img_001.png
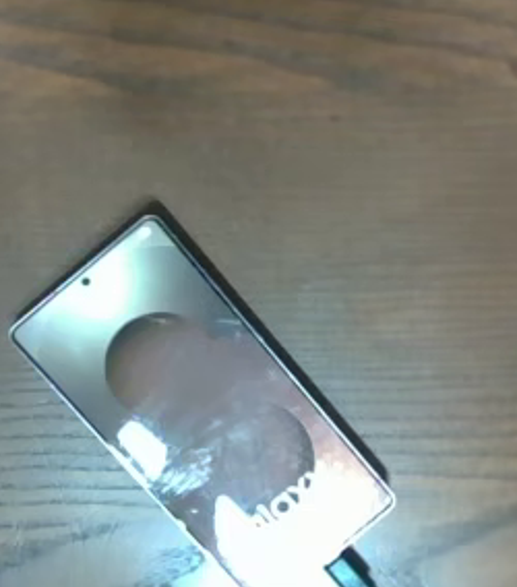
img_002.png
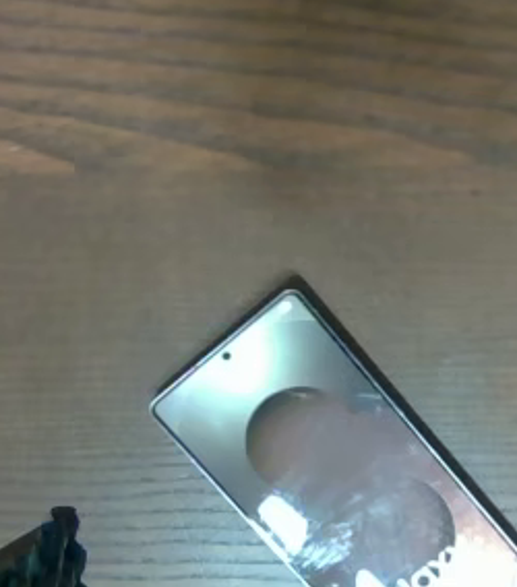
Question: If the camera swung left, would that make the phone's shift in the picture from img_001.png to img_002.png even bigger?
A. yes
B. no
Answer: A

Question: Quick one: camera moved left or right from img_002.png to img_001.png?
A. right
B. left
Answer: A

